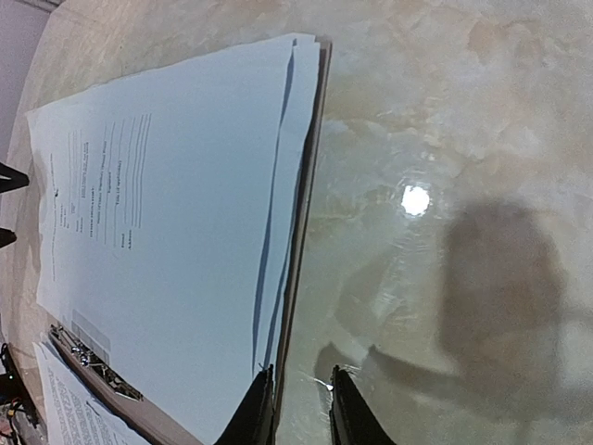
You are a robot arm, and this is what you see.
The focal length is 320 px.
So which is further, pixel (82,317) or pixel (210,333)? pixel (82,317)
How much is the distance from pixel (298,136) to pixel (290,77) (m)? around 0.030 metres
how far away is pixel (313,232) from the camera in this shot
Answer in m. around 0.126 metres
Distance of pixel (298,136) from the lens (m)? around 0.130 metres
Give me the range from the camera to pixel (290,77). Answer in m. around 0.134 metres
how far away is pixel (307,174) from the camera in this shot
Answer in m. around 0.128 metres
